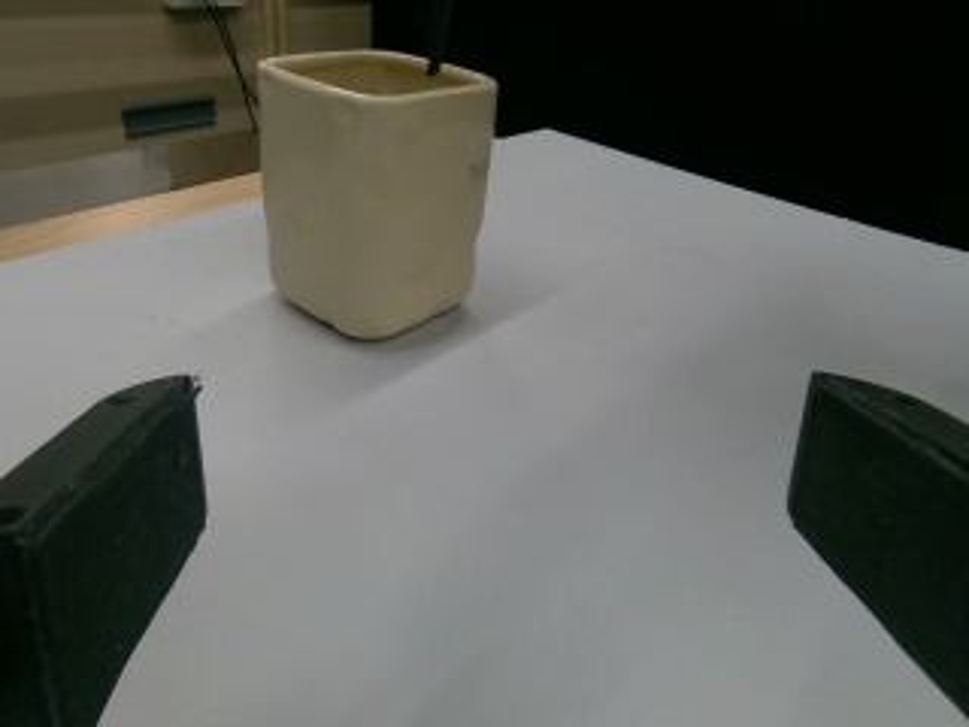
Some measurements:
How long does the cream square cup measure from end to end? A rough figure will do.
It's about 136 mm long.
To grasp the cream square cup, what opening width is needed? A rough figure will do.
97 mm, roughly.
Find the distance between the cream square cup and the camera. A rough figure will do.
251 mm, roughly.
